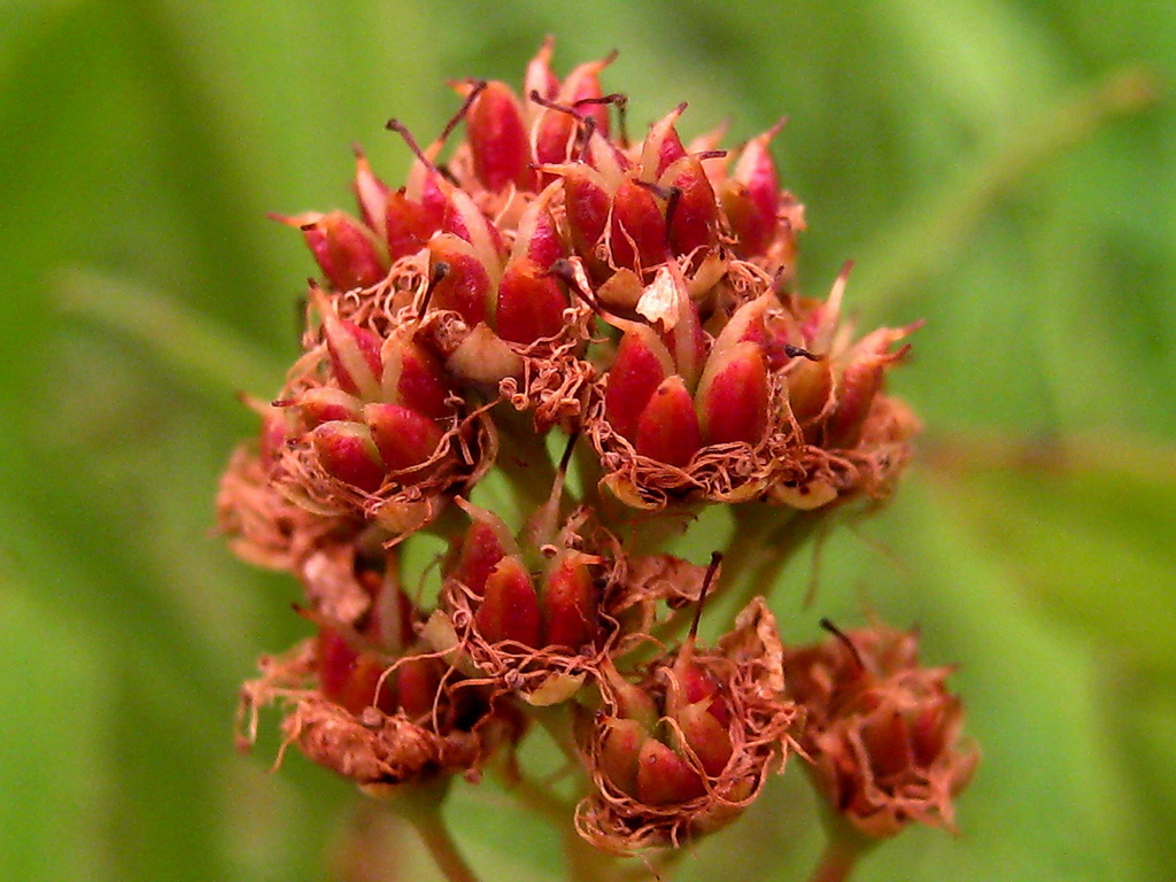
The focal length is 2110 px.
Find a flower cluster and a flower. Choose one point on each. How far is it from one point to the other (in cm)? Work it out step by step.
Flower cluster: at (648, 442), depth ≈ 6.1 cm
Flower: at (881, 729), depth ≈ 6.9 cm
Offset across the image ≈ 1.2 cm
Depth offset = 6.9 − 6.1 = 0.8 cm
Straight-line distance = √(offset across the image² + depth offset²) = √(1.2² + 0.8²) = 1.4 cm
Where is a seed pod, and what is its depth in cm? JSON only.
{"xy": [634, 378], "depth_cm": 6.1}
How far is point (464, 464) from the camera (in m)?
0.06
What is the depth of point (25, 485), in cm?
9.3
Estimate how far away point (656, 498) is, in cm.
6.2
